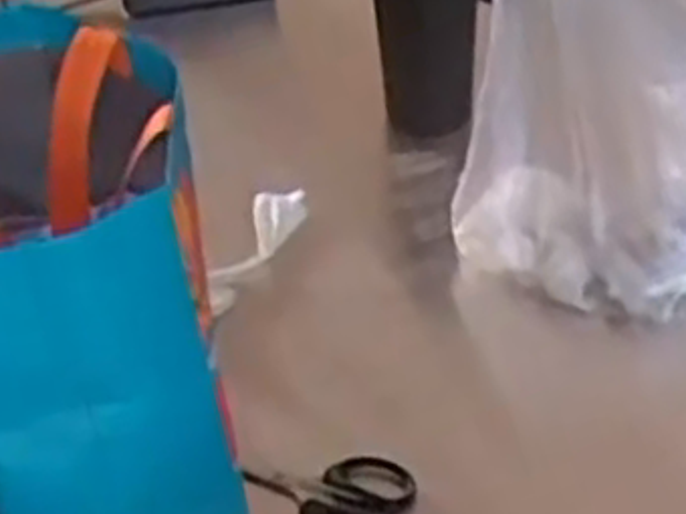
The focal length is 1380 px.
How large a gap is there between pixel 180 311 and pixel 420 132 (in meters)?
0.452

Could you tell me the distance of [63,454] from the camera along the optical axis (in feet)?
2.279

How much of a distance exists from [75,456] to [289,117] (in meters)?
0.597

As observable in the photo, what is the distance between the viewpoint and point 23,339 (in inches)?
25.10

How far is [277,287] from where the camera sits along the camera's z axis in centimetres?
94.3

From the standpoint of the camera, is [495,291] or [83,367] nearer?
[83,367]

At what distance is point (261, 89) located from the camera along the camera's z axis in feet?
3.984

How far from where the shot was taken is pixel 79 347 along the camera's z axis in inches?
25.72

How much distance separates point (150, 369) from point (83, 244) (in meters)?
0.097

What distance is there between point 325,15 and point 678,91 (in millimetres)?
476

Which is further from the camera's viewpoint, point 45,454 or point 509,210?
point 509,210

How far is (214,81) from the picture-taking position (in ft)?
3.894

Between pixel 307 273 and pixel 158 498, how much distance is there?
10.13 inches

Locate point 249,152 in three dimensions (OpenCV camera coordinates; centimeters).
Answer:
(-8.3, -9.4, 124.3)

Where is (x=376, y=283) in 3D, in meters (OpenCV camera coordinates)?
(0.023, 0.018, 0.960)

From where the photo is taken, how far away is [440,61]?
3.476ft

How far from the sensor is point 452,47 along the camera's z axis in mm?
1059

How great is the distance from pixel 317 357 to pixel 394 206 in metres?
0.162

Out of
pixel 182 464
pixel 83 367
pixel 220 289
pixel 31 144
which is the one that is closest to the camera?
pixel 83 367

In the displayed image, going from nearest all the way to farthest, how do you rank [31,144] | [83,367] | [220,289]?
1. [83,367]
2. [31,144]
3. [220,289]

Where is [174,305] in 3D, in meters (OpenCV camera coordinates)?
(-0.079, 0.023, 0.665)

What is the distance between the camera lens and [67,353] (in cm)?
65.3

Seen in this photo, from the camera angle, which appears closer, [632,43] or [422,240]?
[632,43]
